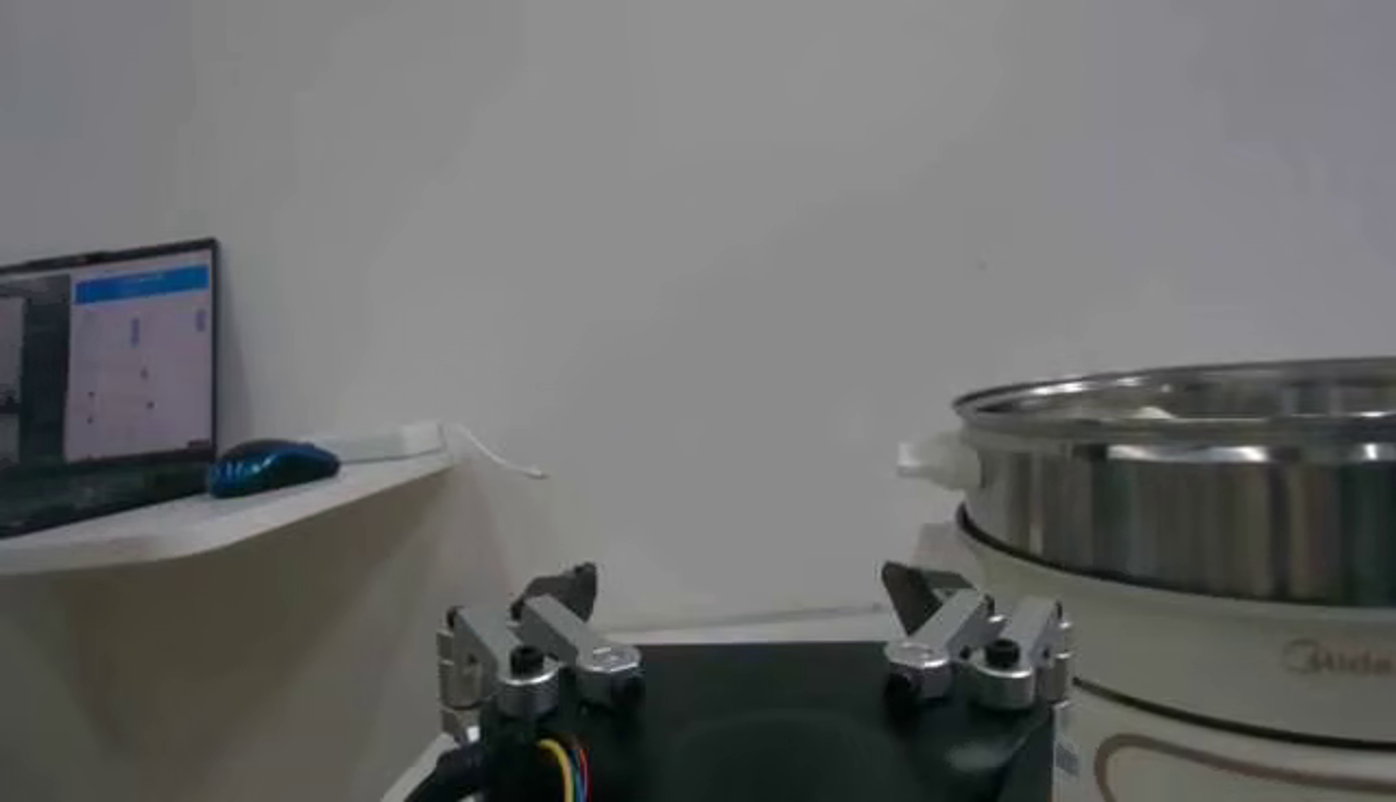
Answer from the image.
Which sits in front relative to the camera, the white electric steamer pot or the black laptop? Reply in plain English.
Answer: I'd say the white electric steamer pot.
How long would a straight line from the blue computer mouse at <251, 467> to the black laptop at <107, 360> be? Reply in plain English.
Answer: Roughly 35.8 cm in a straight line.
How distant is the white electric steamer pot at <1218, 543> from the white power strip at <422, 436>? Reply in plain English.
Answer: That's roughly 58.6 cm.
